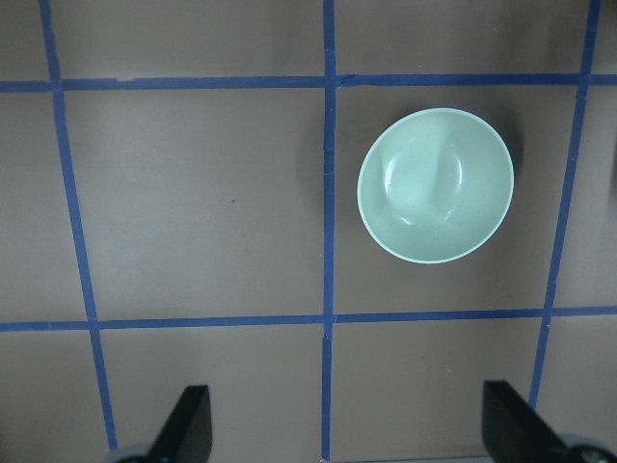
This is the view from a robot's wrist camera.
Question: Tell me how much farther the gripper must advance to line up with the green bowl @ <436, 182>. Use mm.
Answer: Around 285 mm.

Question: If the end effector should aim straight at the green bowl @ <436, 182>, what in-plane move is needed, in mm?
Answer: 109 mm to the right, then 74 mm up.

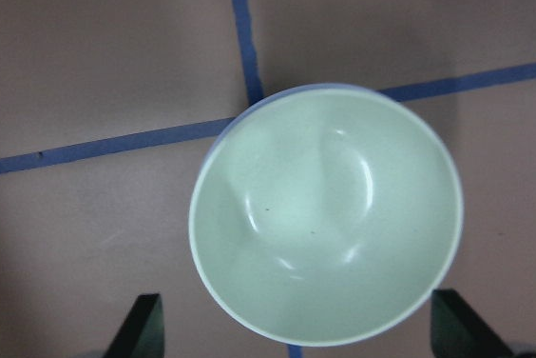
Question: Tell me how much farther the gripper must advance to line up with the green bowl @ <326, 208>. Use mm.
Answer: Around 130 mm.

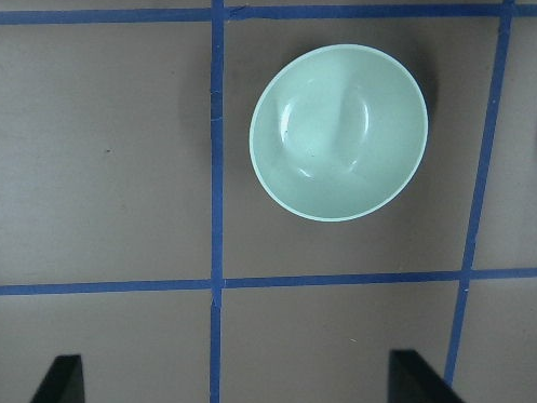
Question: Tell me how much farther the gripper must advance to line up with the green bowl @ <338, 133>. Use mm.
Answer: Around 278 mm.

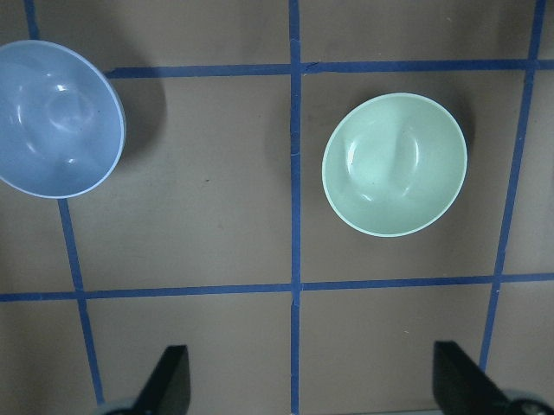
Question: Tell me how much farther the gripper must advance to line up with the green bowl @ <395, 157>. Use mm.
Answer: Around 271 mm.

